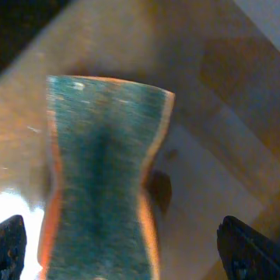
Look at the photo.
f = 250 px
(1) how far left or right do the fingers have to go to be in line with the green sponge at [101, 179]
No need to be exact.
Solution: Left: 8 mm.
(2) how about the green sponge at [101, 179], up or down from the tool axis in the gripper cam?
Solution: Up.
(3) In the approach direction, what's the distance between the fingertips and the green sponge at [101, 179]? No need to be exact.
Solution: Roughly 14 mm.
